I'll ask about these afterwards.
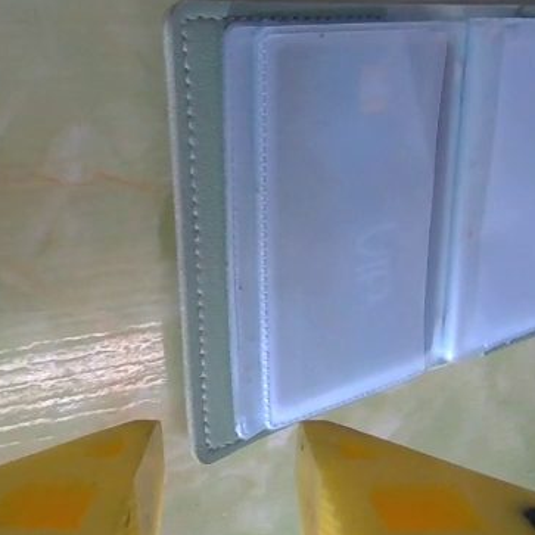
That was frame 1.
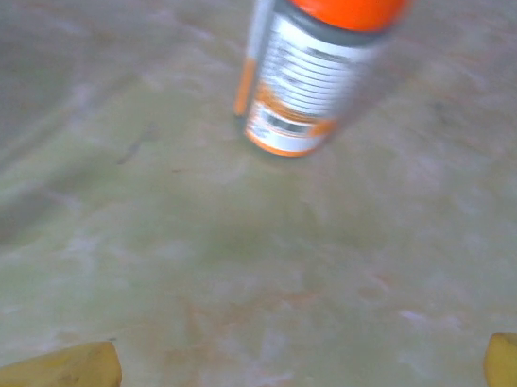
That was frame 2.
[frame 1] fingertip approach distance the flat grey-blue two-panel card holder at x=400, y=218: 6.1 centimeters
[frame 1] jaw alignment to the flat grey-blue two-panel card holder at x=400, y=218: 4.2 centimeters to the right, then 0.4 centimeters up
